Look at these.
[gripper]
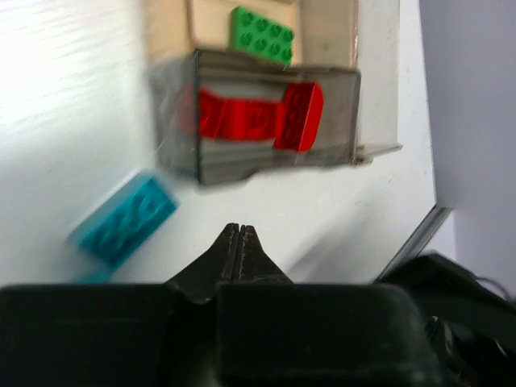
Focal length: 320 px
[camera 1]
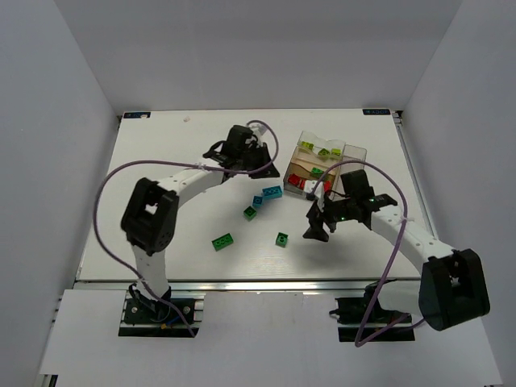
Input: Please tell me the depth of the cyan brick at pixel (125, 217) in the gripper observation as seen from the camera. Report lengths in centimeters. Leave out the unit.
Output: 20.5
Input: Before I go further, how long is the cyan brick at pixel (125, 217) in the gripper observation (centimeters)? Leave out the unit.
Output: 6.2
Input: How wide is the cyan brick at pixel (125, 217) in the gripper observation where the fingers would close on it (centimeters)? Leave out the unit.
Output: 3.6
